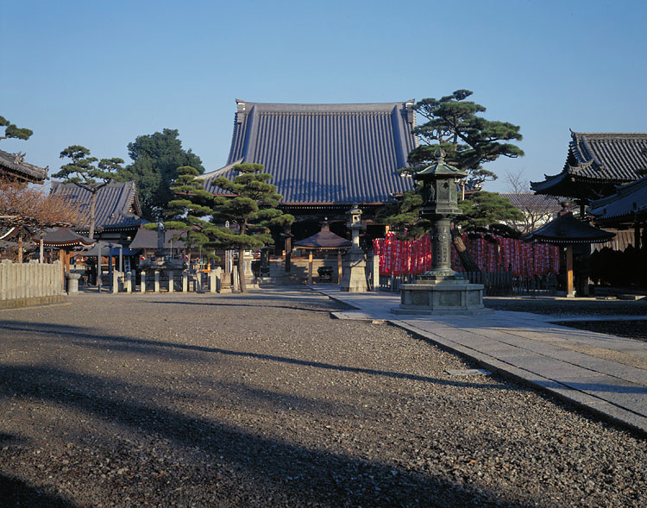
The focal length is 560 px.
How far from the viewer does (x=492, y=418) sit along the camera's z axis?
12.6ft

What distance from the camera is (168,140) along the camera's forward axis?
5600 cm

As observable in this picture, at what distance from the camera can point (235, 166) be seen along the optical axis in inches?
860

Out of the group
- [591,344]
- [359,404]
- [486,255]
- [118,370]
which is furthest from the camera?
[486,255]

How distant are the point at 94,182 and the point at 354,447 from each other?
33.8 m

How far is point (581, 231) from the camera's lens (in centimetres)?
1723

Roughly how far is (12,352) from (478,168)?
18535mm

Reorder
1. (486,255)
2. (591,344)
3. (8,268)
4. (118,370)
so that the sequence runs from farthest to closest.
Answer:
(486,255) → (8,268) → (591,344) → (118,370)

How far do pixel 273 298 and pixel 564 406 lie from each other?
1365cm

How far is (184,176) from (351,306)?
12345mm

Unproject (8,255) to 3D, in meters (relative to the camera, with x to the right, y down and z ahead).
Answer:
(-12.26, 0.07, 21.78)

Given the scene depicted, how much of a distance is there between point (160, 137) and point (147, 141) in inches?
51.4

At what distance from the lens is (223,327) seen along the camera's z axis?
9.42 metres

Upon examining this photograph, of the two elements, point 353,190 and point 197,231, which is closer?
point 197,231

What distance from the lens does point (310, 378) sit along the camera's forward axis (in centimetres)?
518

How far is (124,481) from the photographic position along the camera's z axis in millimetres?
2637

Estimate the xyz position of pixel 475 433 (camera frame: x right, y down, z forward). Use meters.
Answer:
(0.95, 1.12, 3.49)

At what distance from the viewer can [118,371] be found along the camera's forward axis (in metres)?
5.41

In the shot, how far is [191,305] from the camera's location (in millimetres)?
14891

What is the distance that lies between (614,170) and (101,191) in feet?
97.2

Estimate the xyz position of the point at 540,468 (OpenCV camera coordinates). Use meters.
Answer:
(1.12, 1.10, 2.88)

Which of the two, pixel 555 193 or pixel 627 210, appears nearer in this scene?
pixel 627 210

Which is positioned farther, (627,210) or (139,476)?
(627,210)
